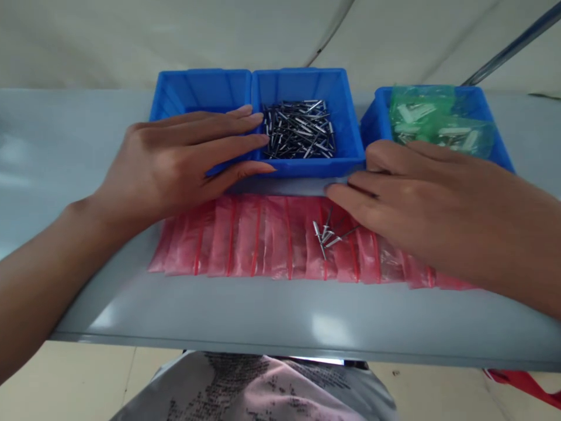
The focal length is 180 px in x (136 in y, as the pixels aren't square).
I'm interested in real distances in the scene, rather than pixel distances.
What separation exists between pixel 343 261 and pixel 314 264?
26 mm

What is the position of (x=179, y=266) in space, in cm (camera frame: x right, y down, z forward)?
(-9.0, 6.6, 15.7)

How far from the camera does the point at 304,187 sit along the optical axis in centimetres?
20.2

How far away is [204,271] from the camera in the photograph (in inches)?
6.28

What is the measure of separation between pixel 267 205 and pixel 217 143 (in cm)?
9.0

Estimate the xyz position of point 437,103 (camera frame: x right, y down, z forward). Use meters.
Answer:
(0.147, -0.135, 0.185)

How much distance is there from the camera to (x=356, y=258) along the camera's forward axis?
17.1 cm

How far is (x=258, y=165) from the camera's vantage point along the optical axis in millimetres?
152

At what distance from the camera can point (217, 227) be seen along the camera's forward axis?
0.17 m

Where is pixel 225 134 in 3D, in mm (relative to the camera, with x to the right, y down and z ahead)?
(-41, -75, 133)

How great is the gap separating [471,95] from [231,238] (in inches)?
11.75

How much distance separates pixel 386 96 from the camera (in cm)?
18.5

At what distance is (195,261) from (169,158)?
0.384 feet

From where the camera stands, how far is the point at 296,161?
159 millimetres

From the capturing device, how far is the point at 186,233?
16.6 cm

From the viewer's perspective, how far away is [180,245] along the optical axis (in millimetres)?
162
